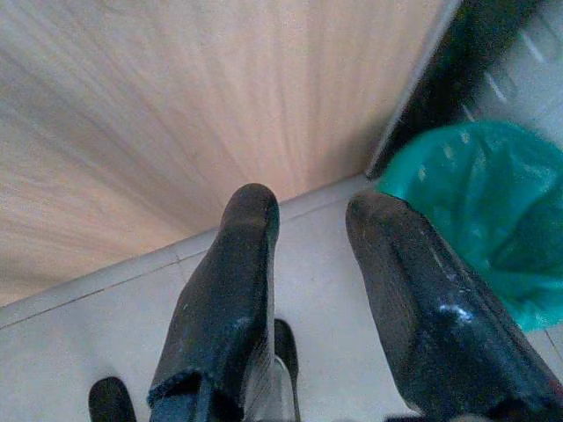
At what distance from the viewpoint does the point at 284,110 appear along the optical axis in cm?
36.7

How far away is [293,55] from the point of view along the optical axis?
289mm

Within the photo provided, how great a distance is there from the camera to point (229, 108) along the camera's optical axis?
12.98 inches

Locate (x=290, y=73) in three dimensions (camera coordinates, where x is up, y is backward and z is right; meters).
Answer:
(0.118, -0.311, 0.008)

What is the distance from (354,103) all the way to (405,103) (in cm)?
8.9

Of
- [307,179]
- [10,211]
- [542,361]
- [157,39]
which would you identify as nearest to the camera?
[542,361]

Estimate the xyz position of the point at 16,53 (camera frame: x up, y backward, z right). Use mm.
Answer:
(90, -205, -155)

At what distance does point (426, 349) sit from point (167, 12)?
22.9cm

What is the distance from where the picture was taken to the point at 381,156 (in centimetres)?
59.5

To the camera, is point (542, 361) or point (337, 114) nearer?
point (542, 361)

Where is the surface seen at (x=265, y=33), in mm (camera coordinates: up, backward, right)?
(126, -256, -12)

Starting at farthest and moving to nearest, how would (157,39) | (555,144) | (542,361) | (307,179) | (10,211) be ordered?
(307,179) > (555,144) > (10,211) > (157,39) > (542,361)

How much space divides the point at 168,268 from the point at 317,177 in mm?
334

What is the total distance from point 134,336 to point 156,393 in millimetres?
674

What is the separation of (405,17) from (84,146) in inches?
11.58

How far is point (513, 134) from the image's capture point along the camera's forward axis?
454mm

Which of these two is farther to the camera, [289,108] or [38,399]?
[38,399]

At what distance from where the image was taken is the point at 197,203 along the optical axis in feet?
1.69

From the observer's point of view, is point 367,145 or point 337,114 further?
point 367,145

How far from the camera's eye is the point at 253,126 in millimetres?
373

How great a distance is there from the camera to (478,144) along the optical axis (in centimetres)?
47.0

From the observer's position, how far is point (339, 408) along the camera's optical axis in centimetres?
59.7

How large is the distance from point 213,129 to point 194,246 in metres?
0.38
